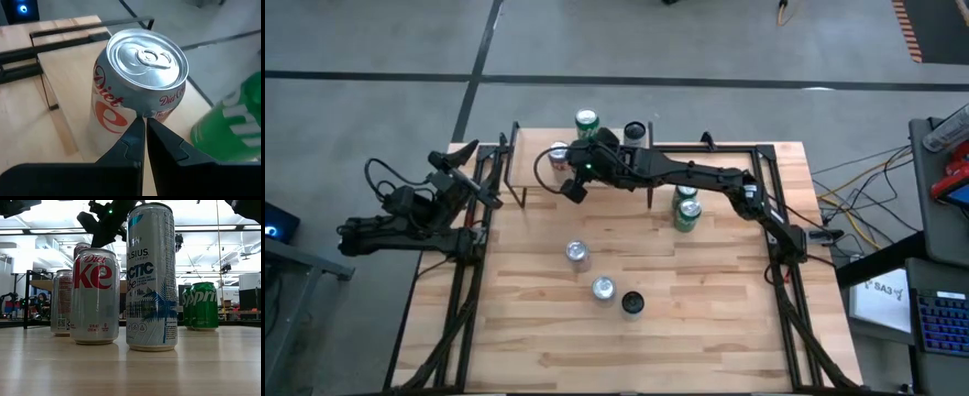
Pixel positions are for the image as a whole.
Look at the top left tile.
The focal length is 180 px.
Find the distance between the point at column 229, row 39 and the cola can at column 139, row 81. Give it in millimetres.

Approximately 2704 millimetres.

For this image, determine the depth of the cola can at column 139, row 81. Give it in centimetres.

Close to 11.3 centimetres.

